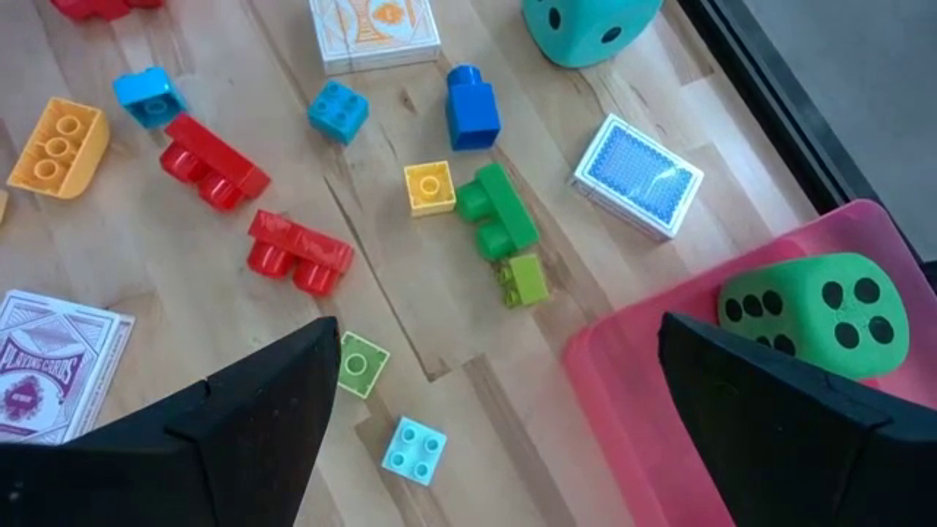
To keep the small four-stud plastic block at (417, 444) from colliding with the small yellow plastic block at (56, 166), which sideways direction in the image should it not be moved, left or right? left
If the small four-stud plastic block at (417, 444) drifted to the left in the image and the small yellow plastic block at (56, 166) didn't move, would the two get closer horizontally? yes
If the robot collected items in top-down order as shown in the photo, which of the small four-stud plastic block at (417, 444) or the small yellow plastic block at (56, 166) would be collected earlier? the small yellow plastic block
